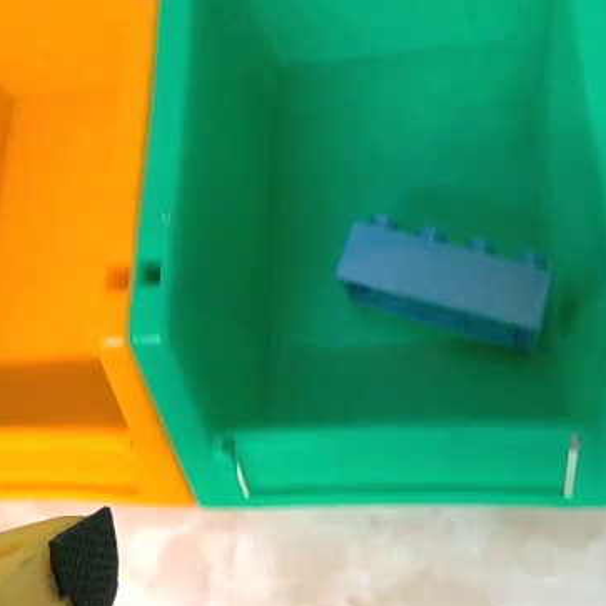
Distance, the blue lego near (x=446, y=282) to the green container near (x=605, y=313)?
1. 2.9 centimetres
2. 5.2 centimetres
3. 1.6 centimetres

2

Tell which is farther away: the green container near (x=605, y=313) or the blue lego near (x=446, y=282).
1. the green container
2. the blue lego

2

